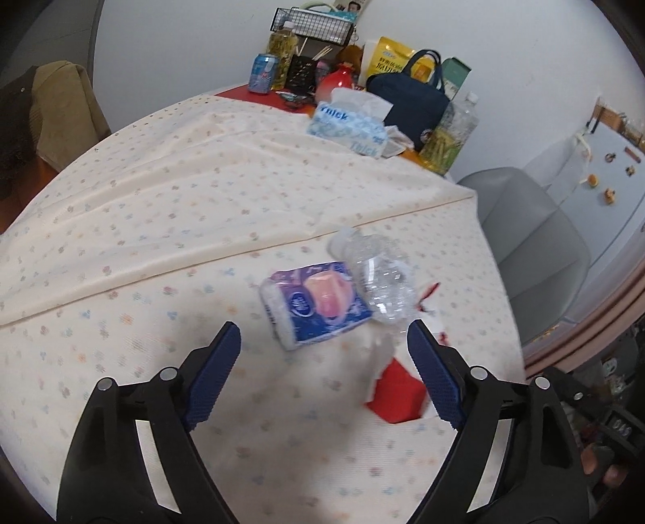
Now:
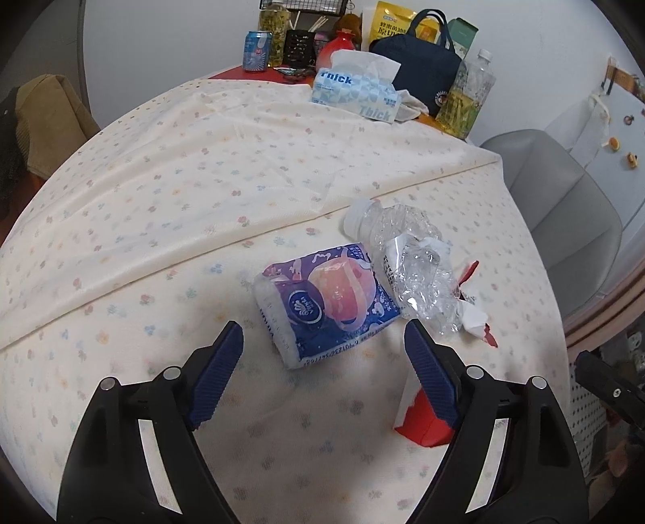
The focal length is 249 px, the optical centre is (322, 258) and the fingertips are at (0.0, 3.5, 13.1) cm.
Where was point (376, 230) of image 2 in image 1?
[356, 252]
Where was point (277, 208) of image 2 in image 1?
[278, 228]
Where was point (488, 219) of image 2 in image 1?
[454, 249]
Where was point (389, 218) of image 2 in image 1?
[367, 244]
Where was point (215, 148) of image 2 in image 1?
[226, 169]
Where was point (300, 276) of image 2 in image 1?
[298, 282]
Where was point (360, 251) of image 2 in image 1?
[343, 267]
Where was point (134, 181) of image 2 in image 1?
[154, 188]
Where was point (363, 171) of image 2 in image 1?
[349, 203]
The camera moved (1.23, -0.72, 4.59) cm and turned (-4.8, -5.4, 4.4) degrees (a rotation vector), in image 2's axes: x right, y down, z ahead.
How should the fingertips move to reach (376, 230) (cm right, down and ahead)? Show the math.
In image 1: (356, 252)
Lens distortion: small
Without the rotation = (356, 252) rotated by (4.8, 5.4, -4.4) degrees = (379, 227)
Parallax in x = 379 − 376 = 3 px, too small to triangulate
Estimated depth ≈ 15.3 cm
Right of the camera = (x − centre x) × depth ÷ focal length = (376 − 322) × 15.3 ÷ 249 = 3.3 cm
Down from the camera = (y − centre y) × depth ÷ focal length = (230 − 258) × 15.3 ÷ 249 = -1.7 cm
From the fingertips = (right, down, depth) − fingertips = (3.3, -1.7, 15.3) − (0.0, 3.5, 13.1) = (3.3, -5.2, 2.2) cm
Between the fingers? no
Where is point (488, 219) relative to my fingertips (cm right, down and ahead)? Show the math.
In image 1: (454, 249)
Lens distortion: too large to triangulate
Estimated depth ≈ 26.2 cm
Right of the camera ≈ 21.1 cm
Down from the camera ≈ -5.0 cm
From the fingertips = (right, down, depth) − fingertips = (21.1, -5.0, 26.2) − (0.0, 3.5, 13.1) = (21.1, -8.5, 13.1) cm
Between the fingers? no
